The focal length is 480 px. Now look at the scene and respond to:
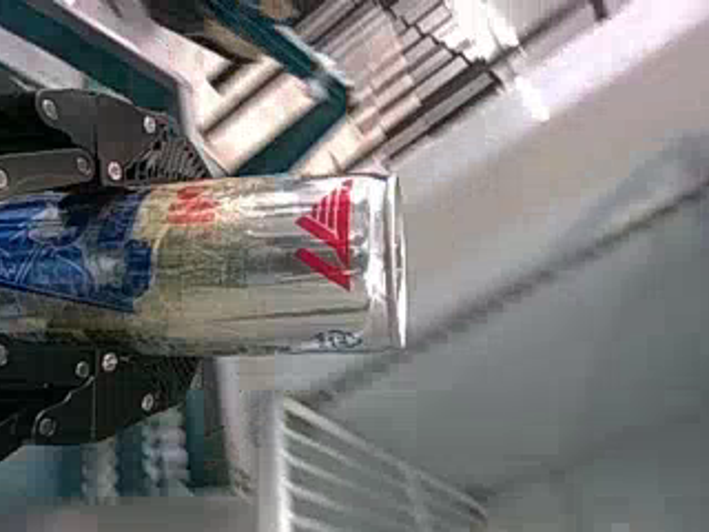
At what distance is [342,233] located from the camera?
0.127 m

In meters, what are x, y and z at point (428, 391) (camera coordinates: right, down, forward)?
(0.052, 0.088, 0.339)

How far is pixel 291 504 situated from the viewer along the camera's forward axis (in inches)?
10.58

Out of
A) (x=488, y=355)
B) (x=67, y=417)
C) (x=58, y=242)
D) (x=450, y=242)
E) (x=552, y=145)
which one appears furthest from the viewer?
(x=488, y=355)

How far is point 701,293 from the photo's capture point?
311 millimetres

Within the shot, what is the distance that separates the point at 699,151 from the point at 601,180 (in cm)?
4.8

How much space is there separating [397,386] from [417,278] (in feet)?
0.334

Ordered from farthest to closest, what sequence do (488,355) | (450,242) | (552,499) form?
1. (552,499)
2. (488,355)
3. (450,242)

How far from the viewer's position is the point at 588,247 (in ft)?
0.863

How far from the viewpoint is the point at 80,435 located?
126 mm

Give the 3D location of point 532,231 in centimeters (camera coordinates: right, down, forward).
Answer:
(9.3, -1.8, 24.9)

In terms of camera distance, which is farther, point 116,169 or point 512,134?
point 512,134

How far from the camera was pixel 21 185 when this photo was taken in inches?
4.39

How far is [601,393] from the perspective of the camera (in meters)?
0.387

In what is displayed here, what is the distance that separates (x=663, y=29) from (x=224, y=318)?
216 millimetres

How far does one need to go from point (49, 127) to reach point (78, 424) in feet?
0.248

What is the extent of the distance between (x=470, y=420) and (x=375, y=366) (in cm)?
12.0

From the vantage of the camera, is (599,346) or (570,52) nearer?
(570,52)

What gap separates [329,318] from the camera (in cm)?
12.9

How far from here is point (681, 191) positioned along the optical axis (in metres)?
0.244

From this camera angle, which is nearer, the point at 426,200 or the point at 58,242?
the point at 58,242

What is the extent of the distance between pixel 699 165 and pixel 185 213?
24.1 cm

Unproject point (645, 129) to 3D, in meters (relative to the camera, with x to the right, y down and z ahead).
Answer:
(0.134, -0.063, 0.217)
